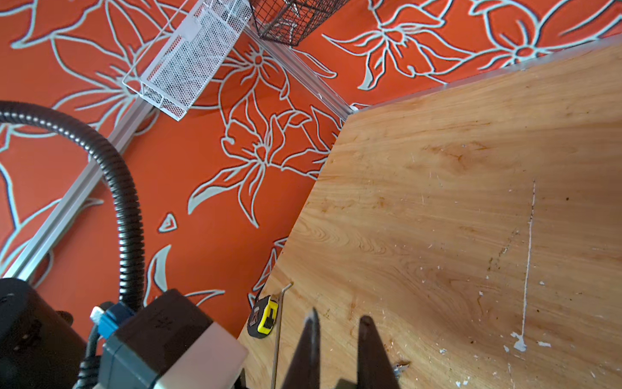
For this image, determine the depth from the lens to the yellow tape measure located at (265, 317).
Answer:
From where the picture was taken, the yellow tape measure located at (265, 317) is about 619 mm away.
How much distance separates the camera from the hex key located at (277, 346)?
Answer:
The camera sees the hex key located at (277, 346) at a depth of 587 mm.
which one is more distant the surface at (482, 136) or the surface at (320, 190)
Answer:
Of the surface at (482, 136) and the surface at (320, 190), the more remote from the camera is the surface at (320, 190).
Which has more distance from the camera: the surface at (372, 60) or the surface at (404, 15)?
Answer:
Seen from the camera, of the surface at (404, 15) and the surface at (372, 60) the further one is the surface at (372, 60).
